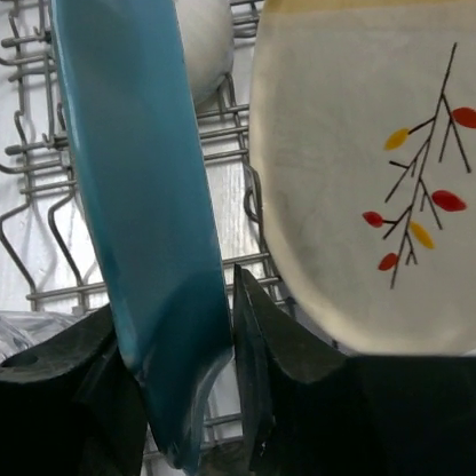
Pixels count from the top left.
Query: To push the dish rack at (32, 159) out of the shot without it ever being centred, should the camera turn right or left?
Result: Right
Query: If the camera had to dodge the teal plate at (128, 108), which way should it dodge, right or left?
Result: Right
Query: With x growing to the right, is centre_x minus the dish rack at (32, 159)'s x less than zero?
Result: No
